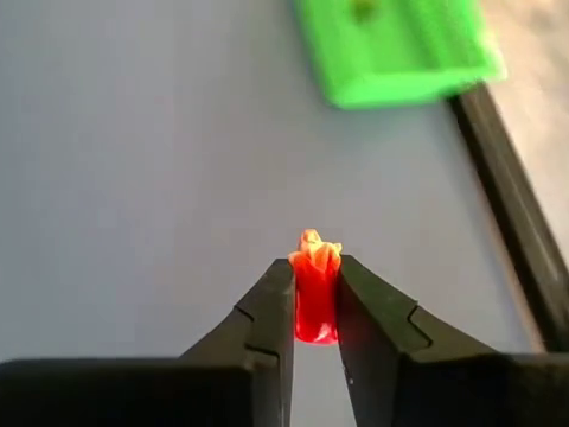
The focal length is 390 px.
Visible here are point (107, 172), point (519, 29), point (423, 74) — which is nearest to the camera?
point (107, 172)

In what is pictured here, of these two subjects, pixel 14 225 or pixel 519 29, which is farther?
pixel 519 29

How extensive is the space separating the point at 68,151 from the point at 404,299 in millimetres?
202

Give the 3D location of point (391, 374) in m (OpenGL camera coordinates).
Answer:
(0.017, -0.026, -0.062)

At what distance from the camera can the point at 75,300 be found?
0.635ft

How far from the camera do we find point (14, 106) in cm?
20.5

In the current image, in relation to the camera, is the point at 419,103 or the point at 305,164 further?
the point at 419,103

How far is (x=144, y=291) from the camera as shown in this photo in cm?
20.7

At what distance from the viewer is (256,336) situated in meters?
0.064

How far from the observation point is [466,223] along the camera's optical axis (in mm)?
302

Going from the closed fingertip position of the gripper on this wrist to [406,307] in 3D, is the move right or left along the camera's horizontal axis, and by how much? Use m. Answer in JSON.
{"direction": "right", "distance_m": 0.018}

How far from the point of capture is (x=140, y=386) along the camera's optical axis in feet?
0.113

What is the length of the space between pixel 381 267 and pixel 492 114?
16.9 centimetres

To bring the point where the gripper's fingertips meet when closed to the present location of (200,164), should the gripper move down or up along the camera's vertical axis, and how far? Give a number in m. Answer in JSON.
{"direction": "up", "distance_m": 0.048}

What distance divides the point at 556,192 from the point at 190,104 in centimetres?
192.1

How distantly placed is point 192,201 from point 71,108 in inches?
3.43

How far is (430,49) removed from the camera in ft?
1.014

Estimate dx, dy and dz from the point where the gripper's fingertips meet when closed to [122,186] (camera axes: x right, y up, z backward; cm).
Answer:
(-9.8, 3.3, -10.7)

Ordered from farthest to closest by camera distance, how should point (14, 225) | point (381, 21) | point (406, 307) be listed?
point (381, 21) → point (14, 225) → point (406, 307)

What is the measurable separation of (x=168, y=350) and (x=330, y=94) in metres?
0.203

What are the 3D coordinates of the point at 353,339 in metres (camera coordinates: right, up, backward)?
(0.014, -0.026, -0.081)

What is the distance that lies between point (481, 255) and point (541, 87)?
6.526 feet

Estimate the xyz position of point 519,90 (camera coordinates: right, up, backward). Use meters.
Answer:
(1.074, 0.561, -1.801)

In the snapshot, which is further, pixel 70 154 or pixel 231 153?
pixel 231 153

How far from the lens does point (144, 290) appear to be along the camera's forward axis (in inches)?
8.16

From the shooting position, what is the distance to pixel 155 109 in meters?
0.235

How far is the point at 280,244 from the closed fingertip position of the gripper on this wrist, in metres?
0.133
